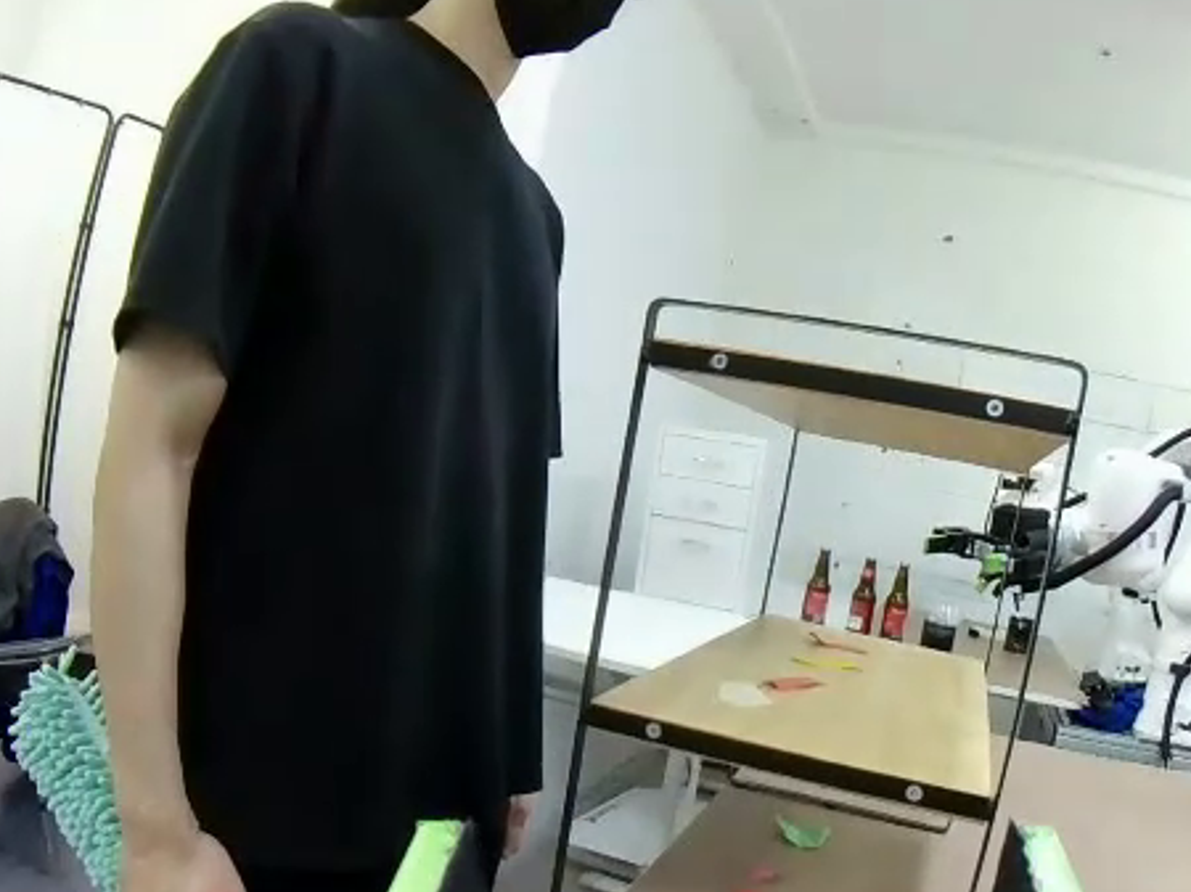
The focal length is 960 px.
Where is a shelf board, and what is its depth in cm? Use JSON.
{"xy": [917, 750], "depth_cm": 47.7}
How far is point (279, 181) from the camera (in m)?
0.53
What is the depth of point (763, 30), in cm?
336.0
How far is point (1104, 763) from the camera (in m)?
1.16
